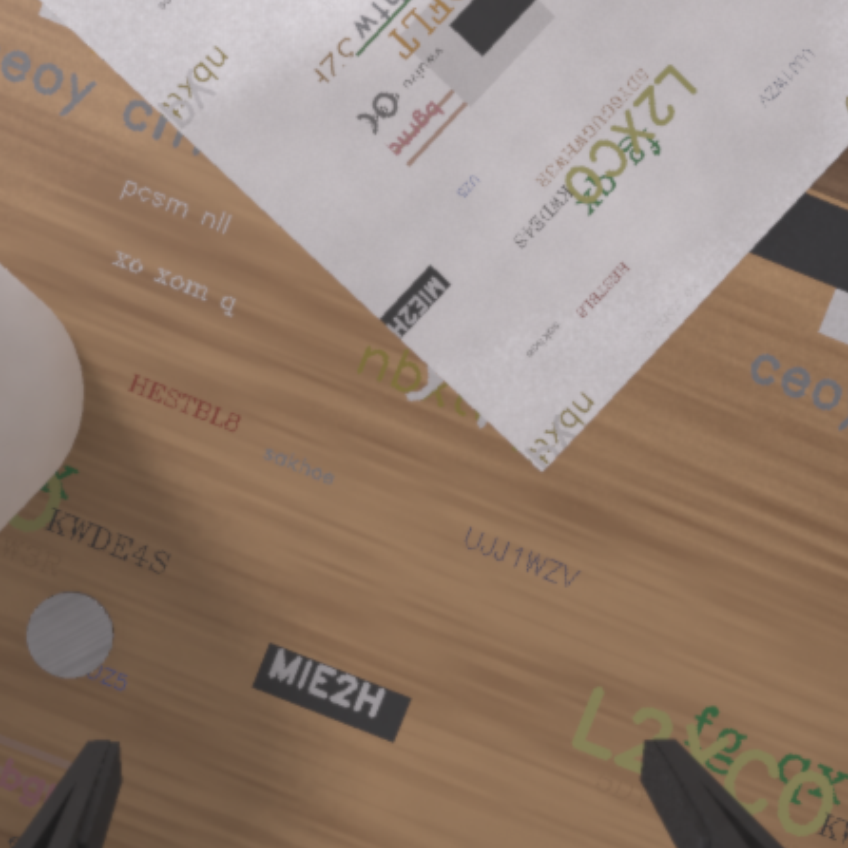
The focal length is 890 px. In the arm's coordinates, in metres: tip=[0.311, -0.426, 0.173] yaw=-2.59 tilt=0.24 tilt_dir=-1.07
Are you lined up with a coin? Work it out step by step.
Coin: pixel (69, 634)
Going straight down, the gripper lands at: (343, 587)
Offset right in the image ≈ -0.069 m
Offset up in the image ≈ -0.011 m
Image right, in the arm's axes = (cos(yaw), sin(yaw)) = (cos(-2.59), sin(-2.59)) = (-0.852, -0.524)
Image up, in the arm's axes = (-sin(yaw), cos(yaw)) = (0.524, -0.852)
Move = offset right × image right + offset up × image up = -0.069 × (-0.852, -0.524) + (-0.011) × (0.524, -0.852) = (0.053, 0.046) m
Target = tip + move = (0.311, -0.426) + (0.053, 0.046) = (0.364, -0.380) m
Distance to move = √(0.053² + 0.046²) = 0.070 m
Lined up (within 0.02 m)? 0.070 ≥ 0.02, so no
